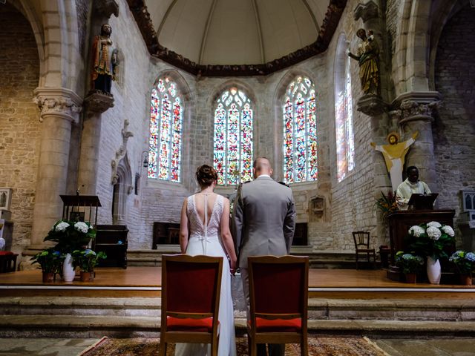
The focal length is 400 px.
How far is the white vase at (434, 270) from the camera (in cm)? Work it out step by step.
Opposite edges: (433, 257), (433, 284)
Real size ~ 39.0 cm
Size in pixels = 284 - 257 = 27 px
Depth = focal length * real size / size in pixels = 400 * 39.0 / 27 = 577.8 cm
